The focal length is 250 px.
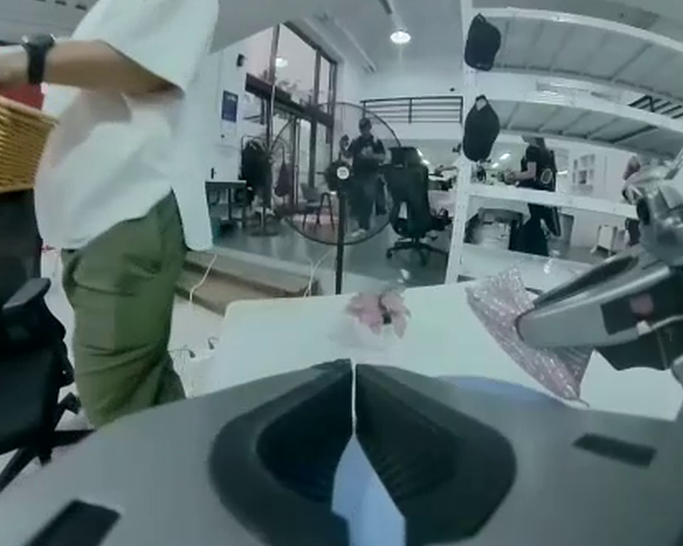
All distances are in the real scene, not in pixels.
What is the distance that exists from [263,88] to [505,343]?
4.860 meters

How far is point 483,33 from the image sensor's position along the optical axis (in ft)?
2.230

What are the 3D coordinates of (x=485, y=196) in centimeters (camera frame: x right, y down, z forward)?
(61.7, -32.2, 93.7)

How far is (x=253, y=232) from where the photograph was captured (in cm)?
362.2

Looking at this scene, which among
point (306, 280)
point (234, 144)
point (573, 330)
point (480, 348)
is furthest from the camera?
point (234, 144)

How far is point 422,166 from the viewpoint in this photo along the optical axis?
2084mm

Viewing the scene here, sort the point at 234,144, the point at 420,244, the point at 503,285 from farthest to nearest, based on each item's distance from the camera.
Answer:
1. the point at 234,144
2. the point at 420,244
3. the point at 503,285

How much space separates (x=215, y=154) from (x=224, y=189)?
20.27 inches

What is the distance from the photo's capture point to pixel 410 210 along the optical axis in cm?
226.6

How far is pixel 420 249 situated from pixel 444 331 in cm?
231.4

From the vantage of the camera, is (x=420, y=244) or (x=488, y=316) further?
(x=420, y=244)

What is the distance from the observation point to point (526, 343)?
0.473 feet

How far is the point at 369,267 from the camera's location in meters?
2.370

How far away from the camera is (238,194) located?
3532mm

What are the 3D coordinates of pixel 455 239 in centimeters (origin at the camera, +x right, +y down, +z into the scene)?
(49.2, -14.1, 100.4)

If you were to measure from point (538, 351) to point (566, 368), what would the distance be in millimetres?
23

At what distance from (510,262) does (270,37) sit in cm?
498.2

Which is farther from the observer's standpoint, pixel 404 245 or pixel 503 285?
pixel 404 245

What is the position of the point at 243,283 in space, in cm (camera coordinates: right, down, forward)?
(-85.1, 10.2, 211.3)

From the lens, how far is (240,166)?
355.4cm

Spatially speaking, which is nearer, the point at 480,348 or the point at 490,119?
the point at 480,348

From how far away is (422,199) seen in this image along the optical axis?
220.5 centimetres

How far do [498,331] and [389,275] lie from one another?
2.030 metres
